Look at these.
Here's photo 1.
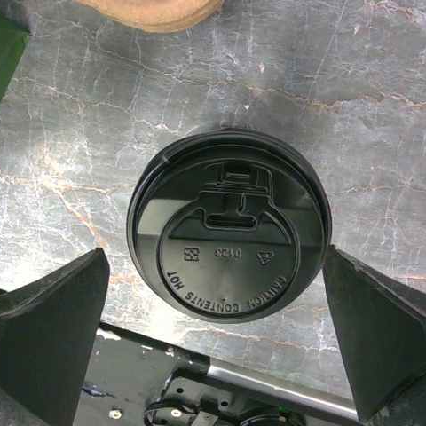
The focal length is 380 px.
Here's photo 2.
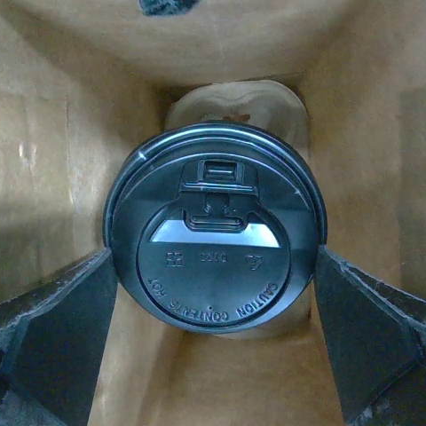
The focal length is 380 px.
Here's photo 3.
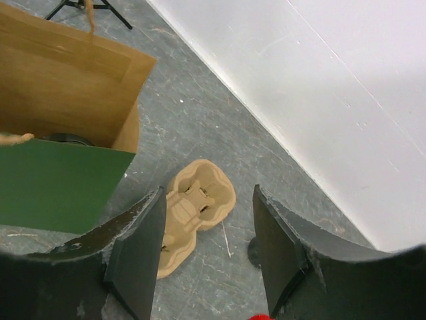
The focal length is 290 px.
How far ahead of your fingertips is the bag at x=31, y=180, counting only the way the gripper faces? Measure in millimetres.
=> 76 millimeters
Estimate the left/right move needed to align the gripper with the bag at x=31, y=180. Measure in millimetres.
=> left 170 millimeters
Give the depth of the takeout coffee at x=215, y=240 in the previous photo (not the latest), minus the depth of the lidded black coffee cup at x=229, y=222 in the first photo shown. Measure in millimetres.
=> -27 millimeters
